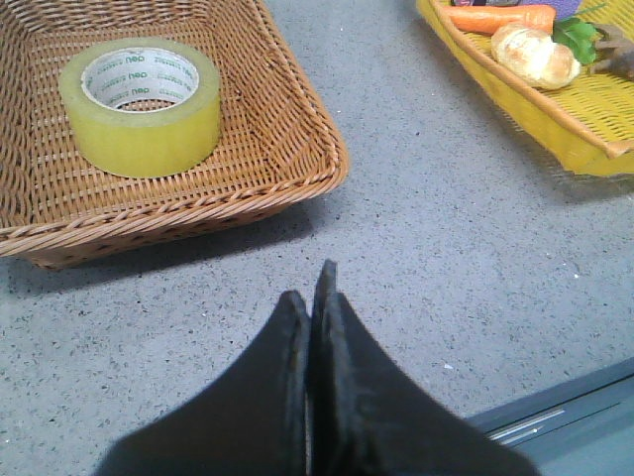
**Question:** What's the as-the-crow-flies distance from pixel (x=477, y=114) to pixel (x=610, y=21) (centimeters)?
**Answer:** 27.4 centimeters

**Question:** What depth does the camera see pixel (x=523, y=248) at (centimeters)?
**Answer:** 38.2 centimeters

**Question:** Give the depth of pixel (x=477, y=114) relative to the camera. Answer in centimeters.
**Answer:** 48.8 centimeters

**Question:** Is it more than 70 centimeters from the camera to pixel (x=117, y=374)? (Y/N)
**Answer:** N

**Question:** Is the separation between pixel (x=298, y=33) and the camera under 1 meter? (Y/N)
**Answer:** Y

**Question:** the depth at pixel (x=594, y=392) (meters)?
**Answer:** 0.310 meters

